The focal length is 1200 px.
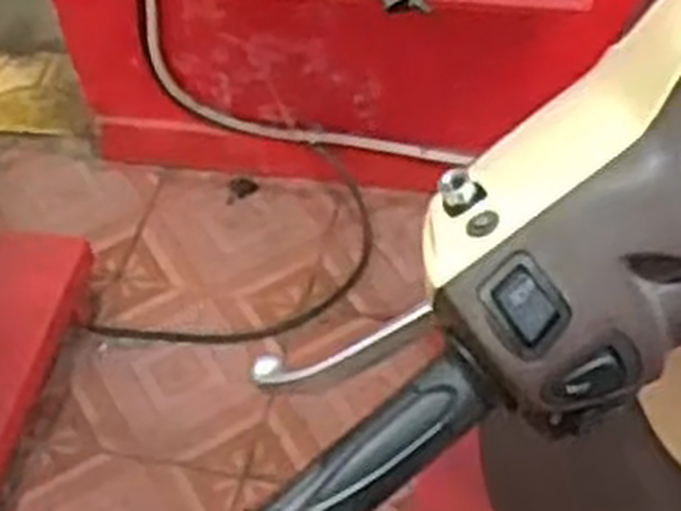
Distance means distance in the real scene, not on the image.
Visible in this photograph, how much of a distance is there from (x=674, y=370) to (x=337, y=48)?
1.127 metres

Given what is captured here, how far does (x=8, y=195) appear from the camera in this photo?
2.150 m

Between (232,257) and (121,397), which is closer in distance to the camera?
(121,397)

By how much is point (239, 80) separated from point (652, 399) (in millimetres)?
1271

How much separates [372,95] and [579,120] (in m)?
1.388

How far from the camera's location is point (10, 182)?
2146mm

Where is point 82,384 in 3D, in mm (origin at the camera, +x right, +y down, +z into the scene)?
(-375, 188, 1786)

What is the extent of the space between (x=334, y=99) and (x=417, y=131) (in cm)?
14.6

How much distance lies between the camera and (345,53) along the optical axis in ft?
5.958

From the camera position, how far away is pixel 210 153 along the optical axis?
6.830 feet

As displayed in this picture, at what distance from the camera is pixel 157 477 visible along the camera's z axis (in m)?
1.671

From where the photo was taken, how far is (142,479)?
167.7 centimetres

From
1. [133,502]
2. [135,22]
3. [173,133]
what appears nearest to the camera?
[133,502]

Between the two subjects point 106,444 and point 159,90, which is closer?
point 106,444

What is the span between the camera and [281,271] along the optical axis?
6.321ft

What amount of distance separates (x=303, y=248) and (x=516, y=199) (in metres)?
1.472

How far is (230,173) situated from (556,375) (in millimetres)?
1686

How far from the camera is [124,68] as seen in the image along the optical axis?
1941mm

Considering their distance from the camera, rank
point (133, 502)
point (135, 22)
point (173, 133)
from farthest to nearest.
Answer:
point (173, 133) > point (135, 22) > point (133, 502)

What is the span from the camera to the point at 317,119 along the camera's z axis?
1966mm

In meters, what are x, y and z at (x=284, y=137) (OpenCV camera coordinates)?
(-0.092, -0.198, 2.023)

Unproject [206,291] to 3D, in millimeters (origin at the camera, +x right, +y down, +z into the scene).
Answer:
(-211, 58, 1922)
